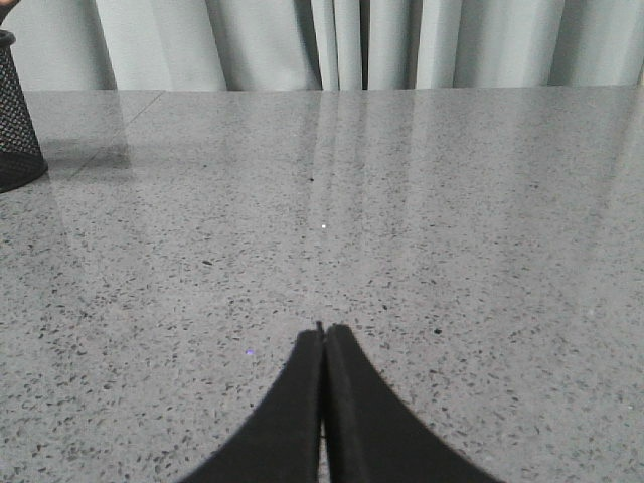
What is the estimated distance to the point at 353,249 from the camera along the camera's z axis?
0.928ft

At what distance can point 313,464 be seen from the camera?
0.212 ft

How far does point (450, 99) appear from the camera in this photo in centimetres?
54.1

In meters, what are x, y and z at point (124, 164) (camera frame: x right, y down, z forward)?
(-0.161, -0.053, 0.395)

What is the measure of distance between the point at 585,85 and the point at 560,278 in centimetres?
45.0

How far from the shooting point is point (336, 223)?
0.309 m

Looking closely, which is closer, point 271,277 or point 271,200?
point 271,277

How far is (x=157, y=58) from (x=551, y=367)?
0.532 metres

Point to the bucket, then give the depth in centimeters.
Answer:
[17,121], 35.4 centimeters

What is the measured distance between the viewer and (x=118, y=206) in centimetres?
33.1

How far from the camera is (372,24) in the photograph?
0.575 meters

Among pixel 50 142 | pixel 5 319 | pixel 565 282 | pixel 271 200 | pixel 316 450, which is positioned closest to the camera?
pixel 316 450

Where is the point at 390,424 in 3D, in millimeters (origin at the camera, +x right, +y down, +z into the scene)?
(10, 29, 74)

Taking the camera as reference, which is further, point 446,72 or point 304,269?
point 446,72

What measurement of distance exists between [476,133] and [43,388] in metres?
0.384

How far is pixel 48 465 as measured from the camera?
0.547 feet

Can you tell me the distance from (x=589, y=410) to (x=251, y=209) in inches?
8.65

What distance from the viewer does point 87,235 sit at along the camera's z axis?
298 millimetres
